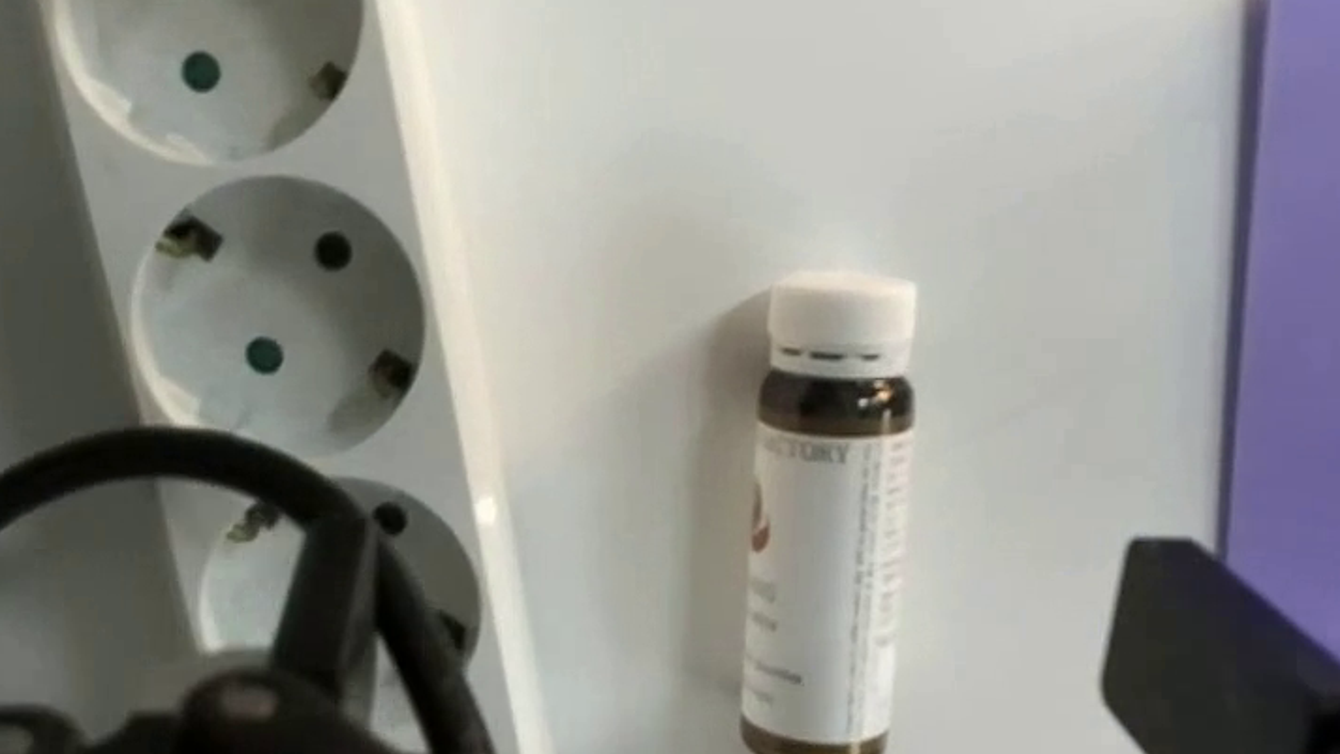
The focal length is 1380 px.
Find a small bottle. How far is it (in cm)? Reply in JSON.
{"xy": [827, 565], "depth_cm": 21.4}
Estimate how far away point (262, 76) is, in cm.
19.5
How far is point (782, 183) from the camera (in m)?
0.221
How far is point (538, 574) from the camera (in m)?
0.236
